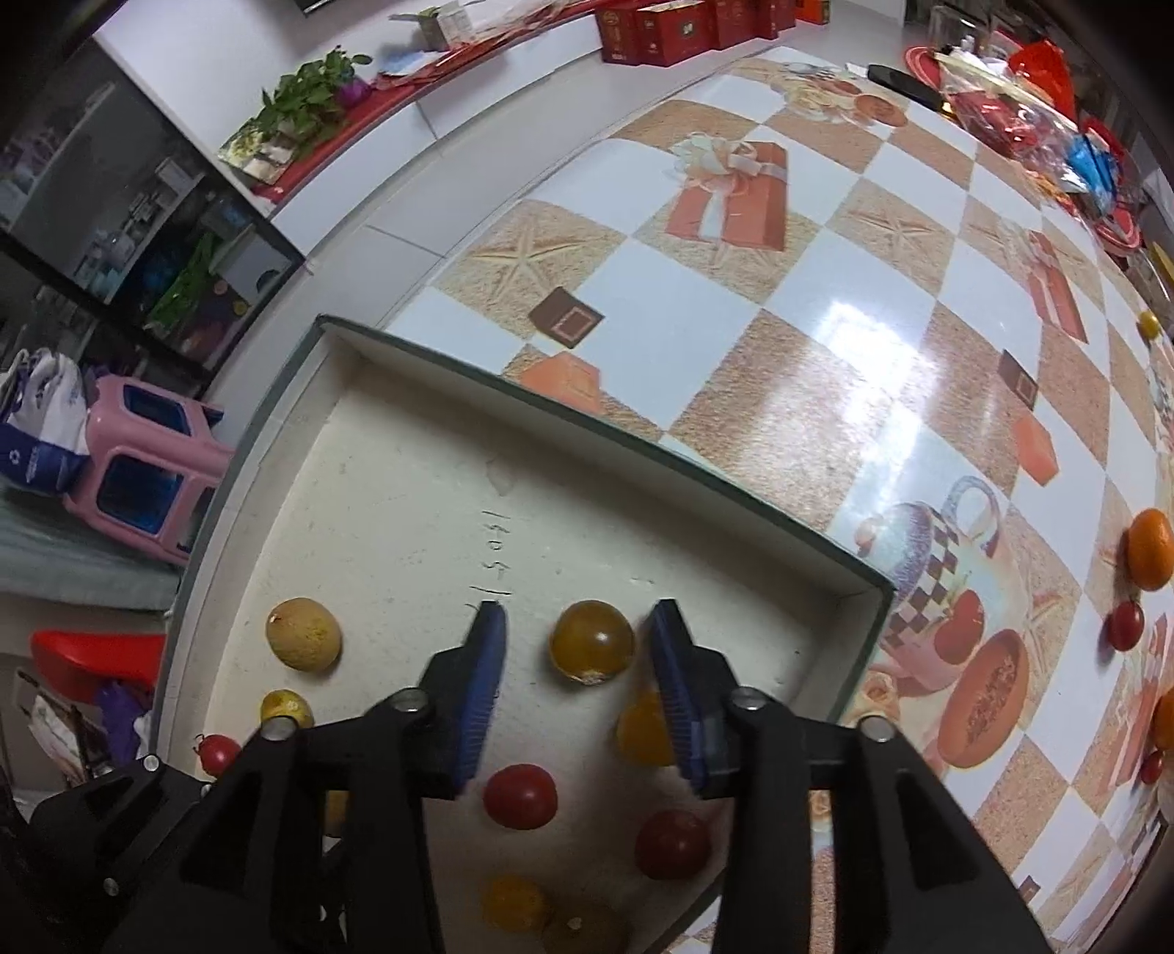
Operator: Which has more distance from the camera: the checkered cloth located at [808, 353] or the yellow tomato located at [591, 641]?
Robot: the checkered cloth
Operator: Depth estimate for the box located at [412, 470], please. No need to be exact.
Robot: around 15 cm
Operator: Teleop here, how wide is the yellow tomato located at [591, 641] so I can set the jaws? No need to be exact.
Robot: around 2 cm
